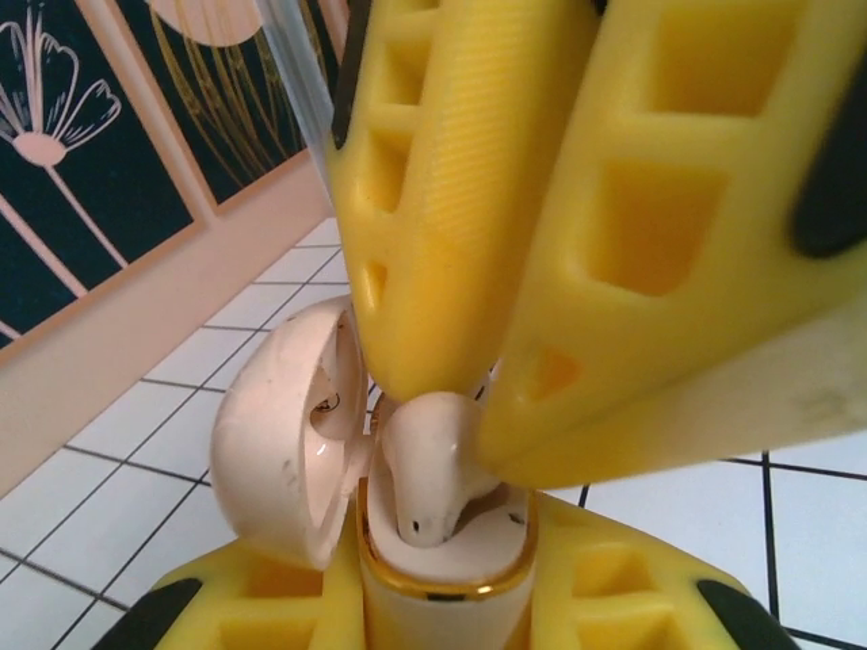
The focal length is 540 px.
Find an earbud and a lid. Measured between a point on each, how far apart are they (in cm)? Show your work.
Earbud: at (438, 480), depth ≈ 5.9 cm
Lid: at (290, 446), depth ≈ 5.6 cm
Gap across the image ≈ 1.6 cm
Depth gap = 5.9 − 5.6 = 0.3 cm
Total distance = √(gap across the image² + depth gap²) = √(1.6² + 0.3²) = 1.6 cm
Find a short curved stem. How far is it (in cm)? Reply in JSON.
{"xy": [52, 172], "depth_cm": 51.4}
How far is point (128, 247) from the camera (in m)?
0.583
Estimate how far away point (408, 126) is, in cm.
6.6
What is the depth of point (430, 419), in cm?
6.3
